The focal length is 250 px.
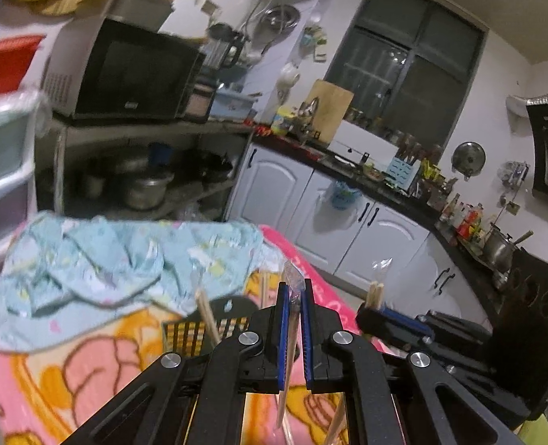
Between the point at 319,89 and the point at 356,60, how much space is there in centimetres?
50.7

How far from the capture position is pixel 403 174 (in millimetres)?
1724

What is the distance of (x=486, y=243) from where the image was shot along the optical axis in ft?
3.10

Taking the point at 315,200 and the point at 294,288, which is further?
the point at 315,200

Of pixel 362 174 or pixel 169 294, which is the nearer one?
pixel 169 294

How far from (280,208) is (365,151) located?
0.85 m

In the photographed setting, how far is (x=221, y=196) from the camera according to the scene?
1.60 meters

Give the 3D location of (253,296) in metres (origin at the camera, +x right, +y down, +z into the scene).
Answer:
(-0.047, 0.161, 0.528)

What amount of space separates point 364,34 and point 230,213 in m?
1.91

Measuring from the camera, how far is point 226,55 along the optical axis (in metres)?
0.85

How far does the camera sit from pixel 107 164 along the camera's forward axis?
77.6 cm

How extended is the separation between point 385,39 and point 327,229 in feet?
5.75

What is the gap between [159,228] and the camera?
1.953 feet

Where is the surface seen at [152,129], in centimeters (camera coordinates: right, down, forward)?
(-38.2, -29.2, 66.9)

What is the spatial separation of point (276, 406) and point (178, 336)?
0.19 meters

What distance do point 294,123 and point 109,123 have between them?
1420 millimetres

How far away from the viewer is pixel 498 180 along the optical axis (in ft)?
4.42

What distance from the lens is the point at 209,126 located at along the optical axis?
0.98 m

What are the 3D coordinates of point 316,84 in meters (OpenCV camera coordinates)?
(0.318, -1.090, 1.710)

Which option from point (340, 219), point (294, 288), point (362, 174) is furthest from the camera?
point (362, 174)

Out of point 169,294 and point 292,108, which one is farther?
point 292,108

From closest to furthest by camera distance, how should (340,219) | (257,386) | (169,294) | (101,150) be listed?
(257,386) → (169,294) → (101,150) → (340,219)

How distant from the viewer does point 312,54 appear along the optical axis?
5.427 feet
